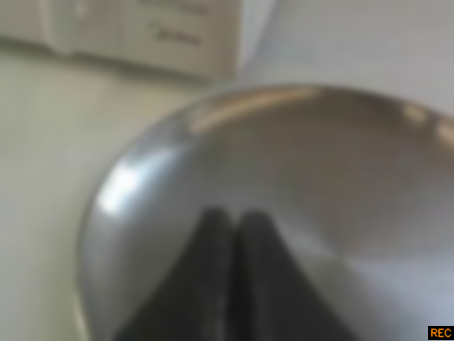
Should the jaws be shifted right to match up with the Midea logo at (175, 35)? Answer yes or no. no
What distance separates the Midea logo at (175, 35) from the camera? approximately 0.419 metres
